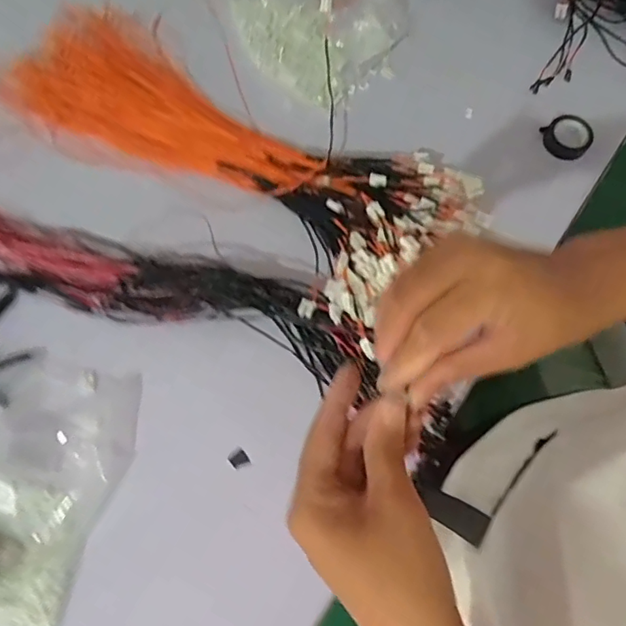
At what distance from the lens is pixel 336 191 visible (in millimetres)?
598

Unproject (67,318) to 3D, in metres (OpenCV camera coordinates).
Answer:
(-0.274, 0.006, 0.575)

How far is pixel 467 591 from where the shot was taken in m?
0.341

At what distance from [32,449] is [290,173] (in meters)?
0.409

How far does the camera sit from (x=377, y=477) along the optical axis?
252 mm

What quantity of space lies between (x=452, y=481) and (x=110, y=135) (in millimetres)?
565

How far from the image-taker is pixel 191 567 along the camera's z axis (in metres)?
0.518

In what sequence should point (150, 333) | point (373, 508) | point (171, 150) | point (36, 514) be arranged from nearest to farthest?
point (373, 508) < point (36, 514) < point (150, 333) < point (171, 150)

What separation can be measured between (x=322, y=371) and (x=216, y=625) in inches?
10.60

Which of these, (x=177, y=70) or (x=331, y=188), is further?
(x=177, y=70)

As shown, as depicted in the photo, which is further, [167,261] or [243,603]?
[167,261]

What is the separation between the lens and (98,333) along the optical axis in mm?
570

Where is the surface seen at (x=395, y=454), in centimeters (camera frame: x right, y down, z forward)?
(4.1, 7.0, 25.6)

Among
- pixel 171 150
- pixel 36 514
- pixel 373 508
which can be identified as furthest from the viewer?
pixel 171 150

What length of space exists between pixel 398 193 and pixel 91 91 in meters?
0.418

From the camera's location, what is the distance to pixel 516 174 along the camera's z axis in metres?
0.659

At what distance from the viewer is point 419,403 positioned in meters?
0.276

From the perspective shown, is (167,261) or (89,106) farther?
(89,106)

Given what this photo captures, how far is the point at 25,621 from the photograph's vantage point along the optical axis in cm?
47.1

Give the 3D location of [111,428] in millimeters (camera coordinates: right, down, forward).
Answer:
(-210, 120, 539)

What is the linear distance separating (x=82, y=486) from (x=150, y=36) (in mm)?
583

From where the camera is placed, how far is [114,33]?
70.5cm

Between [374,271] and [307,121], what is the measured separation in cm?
25.8
